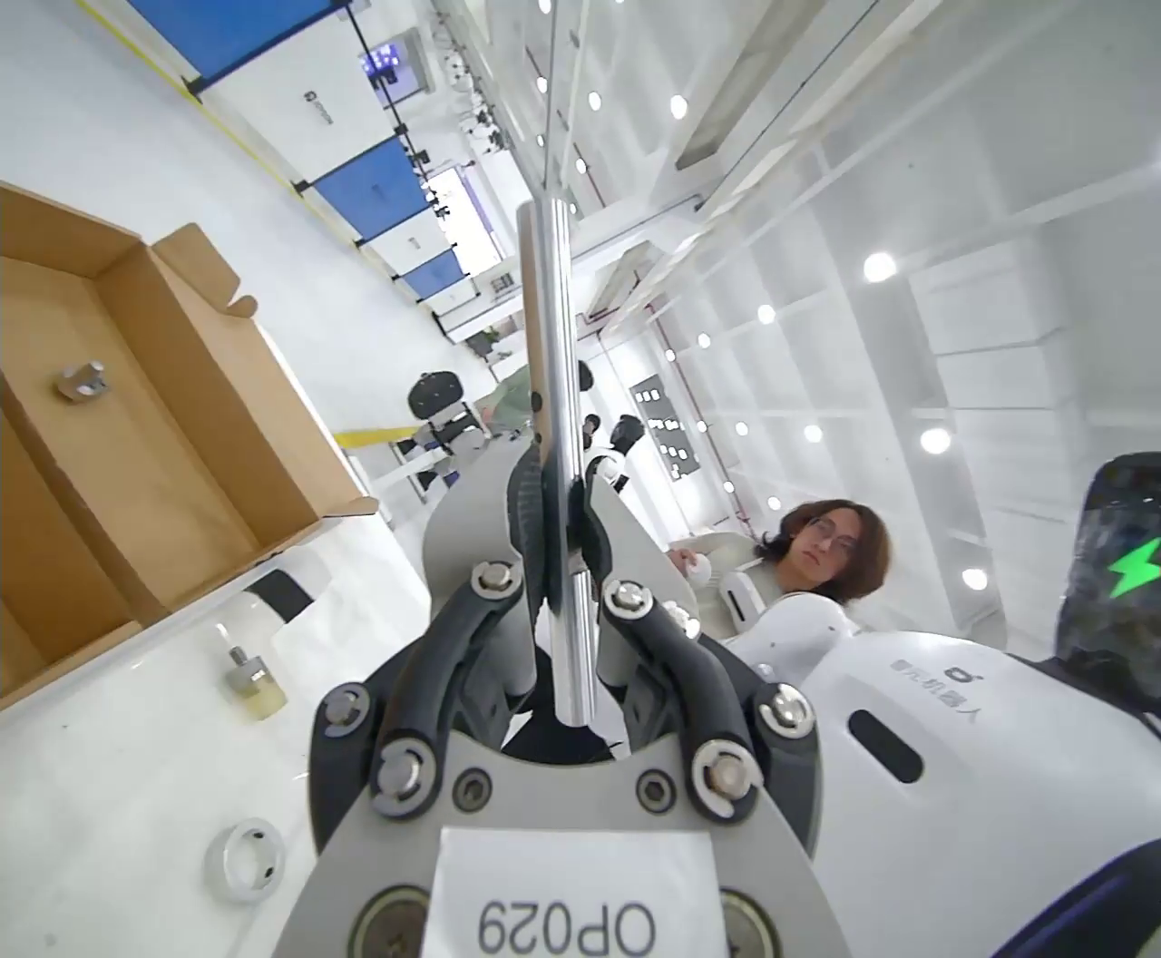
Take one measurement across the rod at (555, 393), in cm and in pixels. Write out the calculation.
Real size ≈ 15.7 cm
Edge pixels: (541, 196), (579, 725)
Size in the image = √((579 − 541)² + (725 − 196)²) = 530 px
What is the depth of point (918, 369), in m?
3.824
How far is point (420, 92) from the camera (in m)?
5.007
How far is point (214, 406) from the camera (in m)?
0.409
